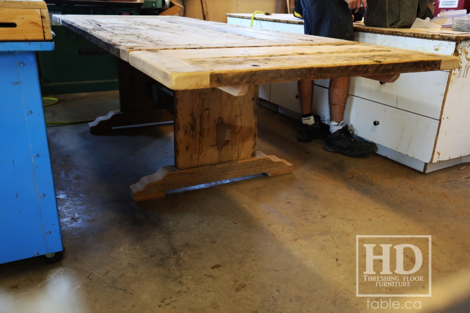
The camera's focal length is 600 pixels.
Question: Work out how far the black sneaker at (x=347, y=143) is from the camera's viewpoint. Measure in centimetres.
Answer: 368.6 cm.

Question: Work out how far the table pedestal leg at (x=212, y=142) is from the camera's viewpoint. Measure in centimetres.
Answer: 315.9 cm.

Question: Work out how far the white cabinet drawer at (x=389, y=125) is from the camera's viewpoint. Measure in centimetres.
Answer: 350.1 cm.

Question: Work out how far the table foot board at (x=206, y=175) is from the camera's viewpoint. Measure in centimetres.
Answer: 316.8 cm.

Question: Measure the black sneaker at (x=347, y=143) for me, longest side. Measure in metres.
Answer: 0.281 m.

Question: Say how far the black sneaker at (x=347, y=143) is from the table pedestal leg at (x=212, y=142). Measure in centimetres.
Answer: 96.0 cm.

